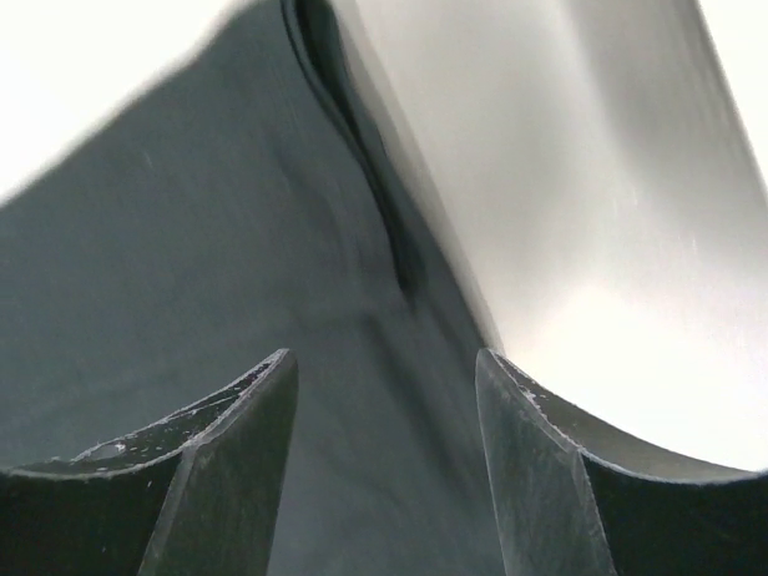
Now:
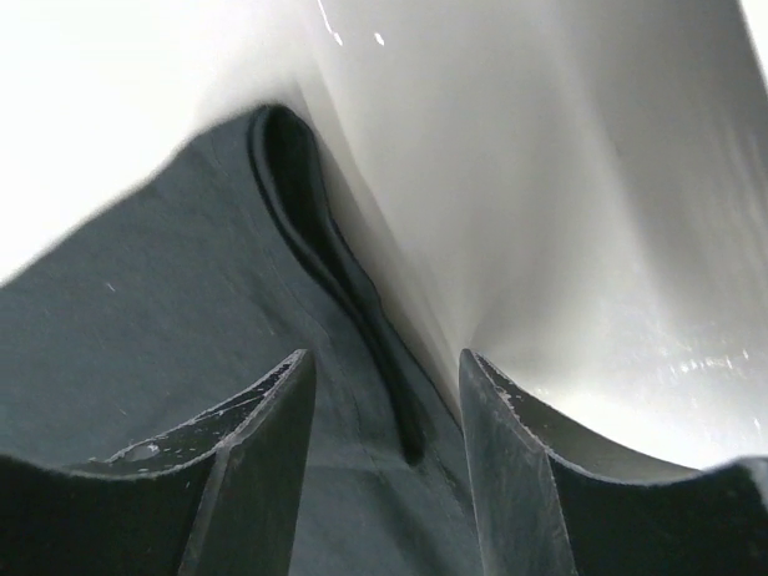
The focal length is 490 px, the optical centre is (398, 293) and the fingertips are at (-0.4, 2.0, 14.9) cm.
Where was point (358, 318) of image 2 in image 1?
[366, 166]
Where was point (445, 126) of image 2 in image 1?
out of view
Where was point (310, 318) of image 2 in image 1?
[325, 175]
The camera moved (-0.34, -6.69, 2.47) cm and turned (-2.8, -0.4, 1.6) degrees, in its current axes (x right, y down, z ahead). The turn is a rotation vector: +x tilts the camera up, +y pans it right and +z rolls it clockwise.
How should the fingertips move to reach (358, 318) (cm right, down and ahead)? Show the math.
Same point in image 1: (366, 166)
Lens distortion: small
With the camera's turn undone = (366, 166) rotated by (2.8, 0.4, -1.6) degrees = (365, 141)
Parallax in y = 141 − 318 = -177 px
Pixels from centre = 141 − 293 = -152 px
Depth = (focal length × move down − pixels from centre × move ahead) ÷ parallax = (490 × (-6.69) − (-152) × 2.47) ÷ (-177) = (-3278.1 − (-375.44)) ÷ (-177) = -2902.66 ÷ (-177) = 16.4 cm
Right of the camera = (x − centre x) × depth ÷ focal length = (358 − 398) × 16.4 ÷ 490 = -1.3 cm
Down from the camera = (y − centre y) × depth ÷ focal length = (318 − 293) × 16.4 ÷ 490 = 0.8 cm
Offset = (right, down, depth) − fingertips = (-1.3, 0.8, 16.4) − (-0.4, 2.0, 14.9) = (-0.9, -1.2, 1.5) cm
Between the fingers? no
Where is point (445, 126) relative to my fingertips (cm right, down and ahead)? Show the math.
Same point in image 1: out of view, so can't triangulate
Estimated depth ≈ 13.3 cm
Right of the camera = (x − centre x) × depth ÷ focal length = (445 − 398) × 13.3 ÷ 490 = 1.3 cm
Down from the camera = (y − centre y) × depth ÷ focal length = (126 − 293) × 13.3 ÷ 490 = -4.5 cm
Offset = (right, down, depth) − fingertips = (1.3, -4.5, 13.3) − (-0.4, 2.0, 14.9) = (1.7, -6.5, -1.6) cm
Between the fingers? no
